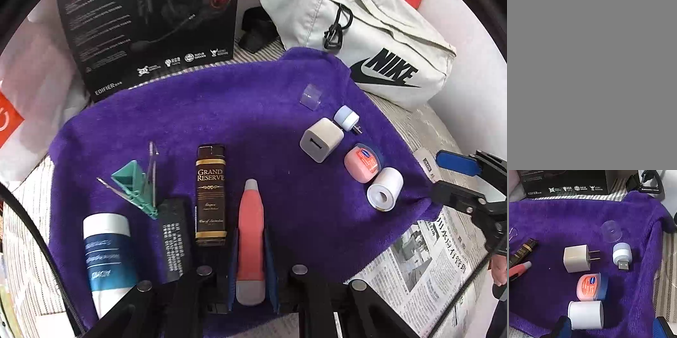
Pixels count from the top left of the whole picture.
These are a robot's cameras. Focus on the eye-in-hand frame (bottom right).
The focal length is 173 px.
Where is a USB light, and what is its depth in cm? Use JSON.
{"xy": [621, 254], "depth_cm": 20.2}
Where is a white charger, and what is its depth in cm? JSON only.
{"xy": [576, 259], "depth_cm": 20.0}
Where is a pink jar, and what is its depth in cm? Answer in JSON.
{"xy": [590, 287], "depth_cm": 18.3}
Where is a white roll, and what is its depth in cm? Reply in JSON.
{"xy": [586, 315], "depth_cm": 15.8}
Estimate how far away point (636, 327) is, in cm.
14.3
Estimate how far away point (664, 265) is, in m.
0.219
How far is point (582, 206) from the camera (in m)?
0.261
